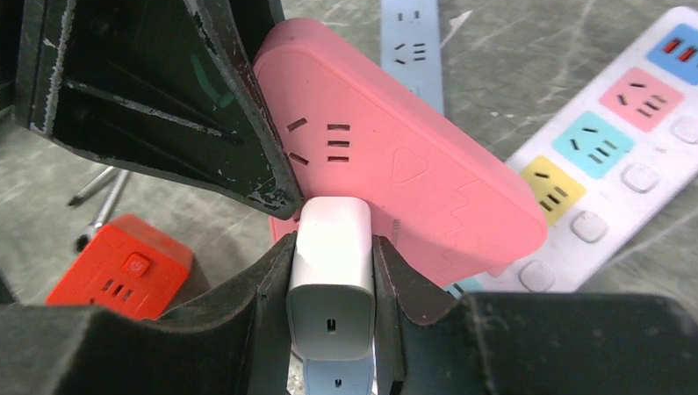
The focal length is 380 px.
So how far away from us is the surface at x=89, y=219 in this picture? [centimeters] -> About 33.7 cm.
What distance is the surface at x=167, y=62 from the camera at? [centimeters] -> It's about 10.8 cm away.
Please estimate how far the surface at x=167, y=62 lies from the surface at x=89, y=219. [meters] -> I get 0.297 m.
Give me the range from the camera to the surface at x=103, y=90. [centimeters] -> I'd estimate 10.4 cm.
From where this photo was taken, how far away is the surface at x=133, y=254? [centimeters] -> 23.3 cm from the camera.
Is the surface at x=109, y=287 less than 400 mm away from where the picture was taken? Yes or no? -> Yes.
